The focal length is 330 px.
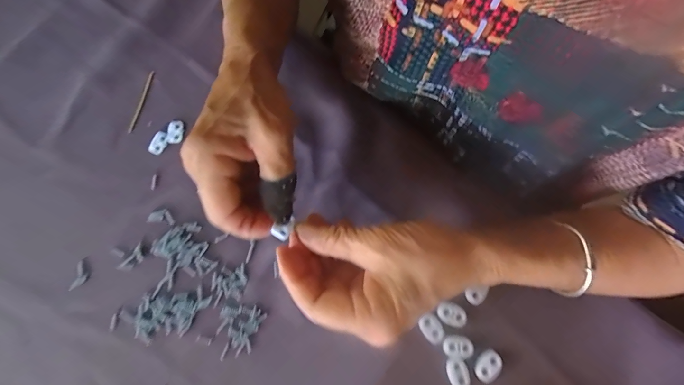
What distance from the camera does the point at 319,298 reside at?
0.19 metres

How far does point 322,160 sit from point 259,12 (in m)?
0.12

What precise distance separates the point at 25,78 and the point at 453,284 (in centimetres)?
39.5

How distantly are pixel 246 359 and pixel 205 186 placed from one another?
5.88 inches

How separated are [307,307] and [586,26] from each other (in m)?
0.20

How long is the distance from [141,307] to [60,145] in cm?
16.5

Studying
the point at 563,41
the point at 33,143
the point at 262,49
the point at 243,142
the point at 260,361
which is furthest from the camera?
the point at 33,143

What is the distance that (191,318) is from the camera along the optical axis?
261mm

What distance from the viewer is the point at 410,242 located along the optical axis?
19.2 centimetres

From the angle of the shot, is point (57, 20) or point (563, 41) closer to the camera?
point (563, 41)

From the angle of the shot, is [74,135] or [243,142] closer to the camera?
[243,142]

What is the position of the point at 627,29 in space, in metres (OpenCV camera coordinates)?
(0.124, -0.071, 0.141)

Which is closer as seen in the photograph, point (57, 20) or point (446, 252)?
point (446, 252)

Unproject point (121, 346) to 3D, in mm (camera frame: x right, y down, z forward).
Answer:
(-175, 123, 260)

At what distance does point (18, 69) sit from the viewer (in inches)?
11.69

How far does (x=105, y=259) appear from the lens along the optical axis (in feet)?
0.89

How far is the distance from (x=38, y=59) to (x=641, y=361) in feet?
1.86

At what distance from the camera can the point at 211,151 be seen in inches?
7.24

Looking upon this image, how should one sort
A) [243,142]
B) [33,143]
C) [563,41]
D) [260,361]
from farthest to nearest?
[33,143] → [260,361] → [243,142] → [563,41]

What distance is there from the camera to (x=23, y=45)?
0.30 m

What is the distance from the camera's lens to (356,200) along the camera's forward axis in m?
0.28

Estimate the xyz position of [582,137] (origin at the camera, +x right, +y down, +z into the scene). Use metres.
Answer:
(0.139, -0.032, 0.189)

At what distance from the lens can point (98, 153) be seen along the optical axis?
0.966ft
